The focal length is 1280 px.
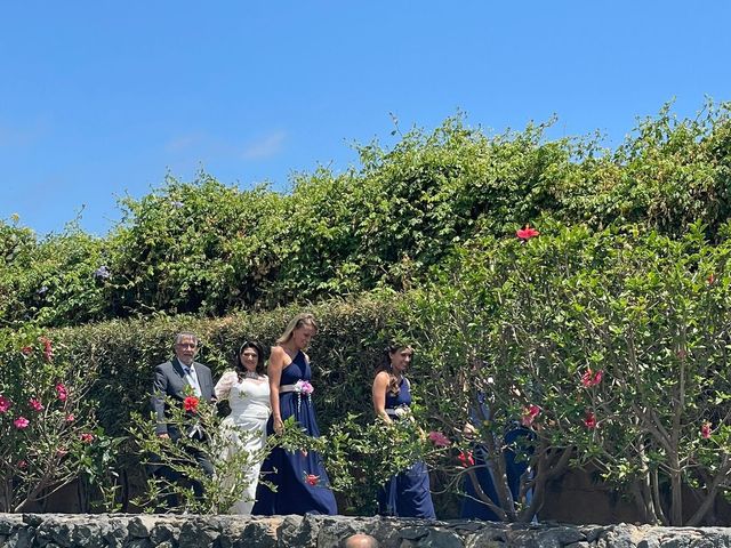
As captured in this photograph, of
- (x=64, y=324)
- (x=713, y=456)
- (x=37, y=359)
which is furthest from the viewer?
(x=64, y=324)

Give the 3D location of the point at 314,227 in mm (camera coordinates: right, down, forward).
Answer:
(-513, -467, 12898)

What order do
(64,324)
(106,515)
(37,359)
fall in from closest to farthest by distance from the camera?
1. (106,515)
2. (37,359)
3. (64,324)

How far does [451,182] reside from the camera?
488 inches

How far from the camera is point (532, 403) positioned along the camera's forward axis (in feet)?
23.3

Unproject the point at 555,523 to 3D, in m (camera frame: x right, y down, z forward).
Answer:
(1.05, 1.38, 7.06)

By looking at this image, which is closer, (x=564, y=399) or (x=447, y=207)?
(x=564, y=399)

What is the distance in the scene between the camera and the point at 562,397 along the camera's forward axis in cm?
682

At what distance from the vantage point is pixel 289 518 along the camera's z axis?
304 inches

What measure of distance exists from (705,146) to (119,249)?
6.78 meters

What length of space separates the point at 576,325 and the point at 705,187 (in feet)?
13.5

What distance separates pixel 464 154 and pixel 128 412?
4.18 meters

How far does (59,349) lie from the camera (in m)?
11.3

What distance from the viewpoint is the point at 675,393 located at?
670 centimetres

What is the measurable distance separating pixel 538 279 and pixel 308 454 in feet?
10.5

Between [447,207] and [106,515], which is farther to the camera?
[447,207]

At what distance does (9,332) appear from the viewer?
11.5 metres

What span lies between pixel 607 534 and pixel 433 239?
5849 millimetres

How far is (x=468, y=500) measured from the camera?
938 centimetres

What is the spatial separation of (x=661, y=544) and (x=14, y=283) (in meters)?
11.8

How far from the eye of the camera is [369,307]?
10320 mm

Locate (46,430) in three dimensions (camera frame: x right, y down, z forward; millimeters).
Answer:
(-2775, 1365, 11102)

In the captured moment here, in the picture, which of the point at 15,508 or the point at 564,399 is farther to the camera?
the point at 15,508
